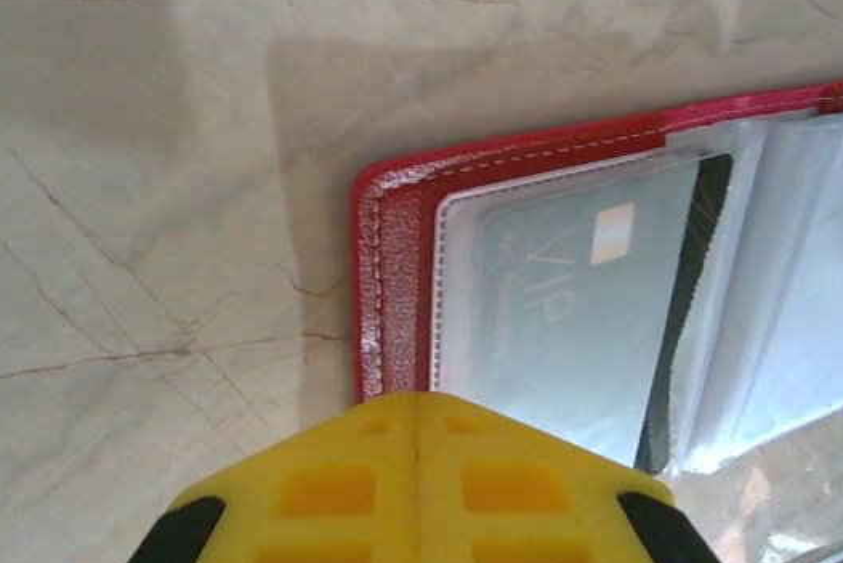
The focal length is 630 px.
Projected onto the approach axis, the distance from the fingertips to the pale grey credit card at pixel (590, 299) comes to 2.8 cm.
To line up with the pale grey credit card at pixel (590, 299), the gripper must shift right.
